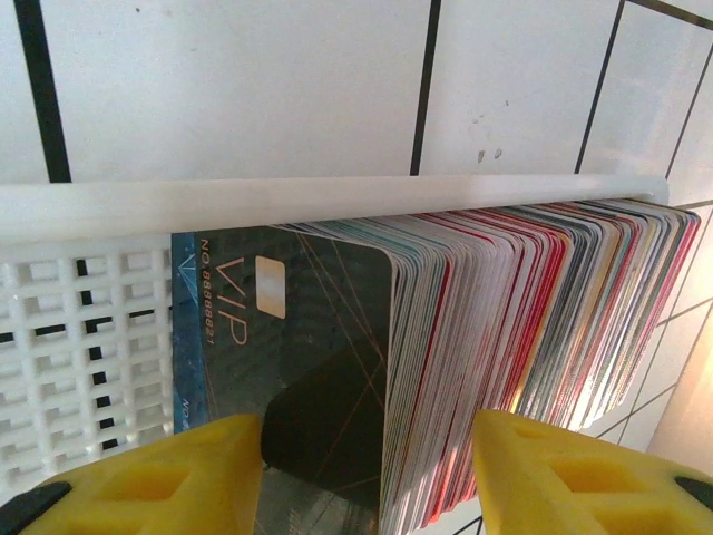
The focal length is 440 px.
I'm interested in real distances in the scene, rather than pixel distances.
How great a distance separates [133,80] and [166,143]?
14 mm

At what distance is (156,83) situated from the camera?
96mm

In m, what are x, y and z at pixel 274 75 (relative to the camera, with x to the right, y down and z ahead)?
(-0.020, -0.049, 0.109)

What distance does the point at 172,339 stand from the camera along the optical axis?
0.116 metres

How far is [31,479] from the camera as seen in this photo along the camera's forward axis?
0.359 ft

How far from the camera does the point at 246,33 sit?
0.335 feet

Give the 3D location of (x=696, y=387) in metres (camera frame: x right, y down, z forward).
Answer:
(0.367, 0.124, 0.470)

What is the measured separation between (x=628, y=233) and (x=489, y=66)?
0.071 m

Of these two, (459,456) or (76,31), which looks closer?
(76,31)

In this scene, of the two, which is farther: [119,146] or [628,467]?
[119,146]

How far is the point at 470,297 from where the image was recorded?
9.3cm

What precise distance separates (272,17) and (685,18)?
0.211m

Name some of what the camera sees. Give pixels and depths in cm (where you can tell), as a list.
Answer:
- credit cards (501, 334): 10.7 cm
- dark VIP card (301, 334)
- white slotted tray (89, 323): 10.4 cm

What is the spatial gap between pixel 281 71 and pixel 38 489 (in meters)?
0.098

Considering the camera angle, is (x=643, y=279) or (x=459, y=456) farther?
(x=643, y=279)

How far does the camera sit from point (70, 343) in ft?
0.337

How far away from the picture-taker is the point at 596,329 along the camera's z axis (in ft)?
0.456

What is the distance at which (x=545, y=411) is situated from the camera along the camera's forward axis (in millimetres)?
140
